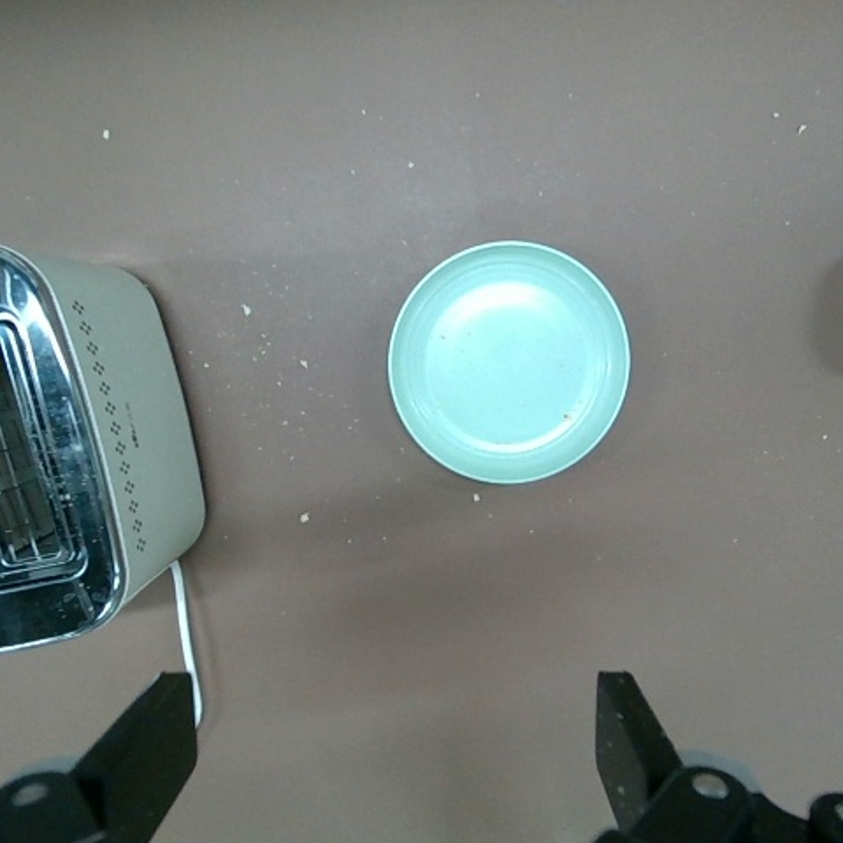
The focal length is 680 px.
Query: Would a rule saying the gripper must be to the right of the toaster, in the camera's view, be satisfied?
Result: yes
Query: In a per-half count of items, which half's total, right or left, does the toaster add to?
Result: left
